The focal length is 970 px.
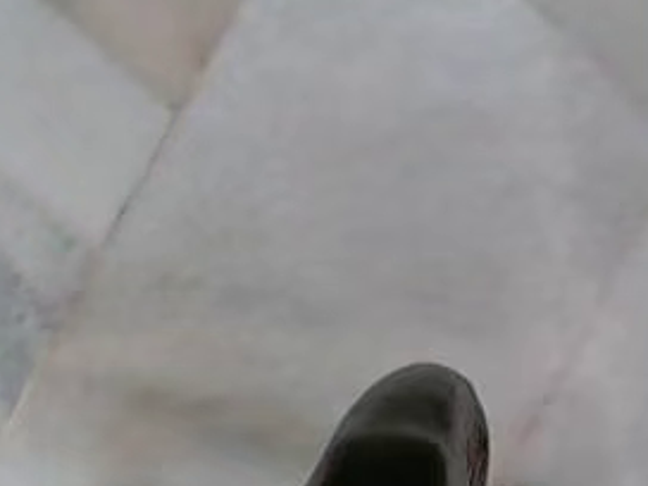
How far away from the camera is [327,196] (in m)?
0.68

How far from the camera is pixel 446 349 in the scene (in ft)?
2.10

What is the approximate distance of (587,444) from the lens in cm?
60.6

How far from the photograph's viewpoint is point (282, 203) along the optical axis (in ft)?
2.24

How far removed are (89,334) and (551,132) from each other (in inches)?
13.71

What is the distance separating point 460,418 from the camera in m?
0.09

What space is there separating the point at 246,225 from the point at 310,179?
0.05 meters

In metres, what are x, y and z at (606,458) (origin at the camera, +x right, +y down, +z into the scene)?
(0.183, 0.139, 0.602)

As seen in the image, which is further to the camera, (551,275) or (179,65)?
(179,65)

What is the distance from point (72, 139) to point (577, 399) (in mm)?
398

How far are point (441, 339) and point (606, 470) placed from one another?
0.454 feet

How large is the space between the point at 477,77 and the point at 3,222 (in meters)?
0.35

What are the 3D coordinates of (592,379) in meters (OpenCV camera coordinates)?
(0.175, 0.089, 0.612)

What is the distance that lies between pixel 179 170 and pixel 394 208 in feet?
0.51

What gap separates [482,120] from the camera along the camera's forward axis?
656 mm

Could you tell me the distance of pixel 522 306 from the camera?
2.070 feet

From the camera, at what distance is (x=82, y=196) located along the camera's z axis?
28.40 inches

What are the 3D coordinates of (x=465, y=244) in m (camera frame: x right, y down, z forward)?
(0.095, 0.001, 0.647)

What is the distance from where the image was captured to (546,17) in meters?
0.66
